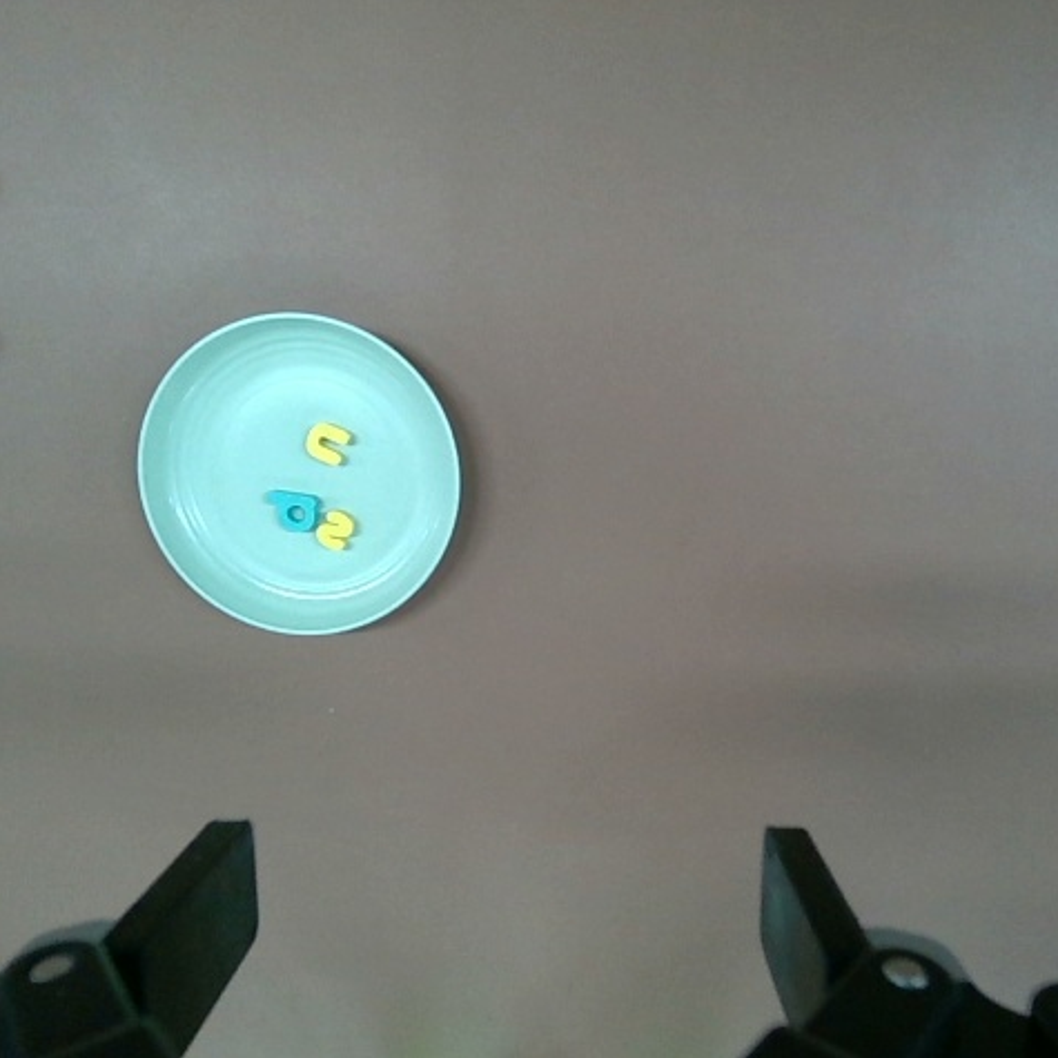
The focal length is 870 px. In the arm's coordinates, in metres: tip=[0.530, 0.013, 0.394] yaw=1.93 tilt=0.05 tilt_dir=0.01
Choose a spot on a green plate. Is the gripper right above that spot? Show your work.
Green plate: pixel (299, 475)
Where the gripper would land: (562, 522)
Offset right in the picture ≈ -0.165 m
Offset up in the picture ≈ 0.033 m
Picture right, in the arm's axes = (cos(yaw), sin(yaw)) = (cos(1.93), sin(1.93)) = (-0.352, 0.936)
Picture up, in the arm's axes = (-sin(yaw), cos(yaw)) = (-0.936, -0.352)
Move = offset right × picture right + offset up × picture up = -0.165 × (-0.352, 0.936) + 0.033 × (-0.936, -0.352) = (0.027, -0.166) m
New position = tip + move = (0.530, 0.013) + (0.027, -0.166) = (0.557, -0.153) m
Length of the move = √(0.027² + (-0.166)²) = 0.168 m
Lined up (within 0.02 m)? 0.168 ≥ 0.02, so no
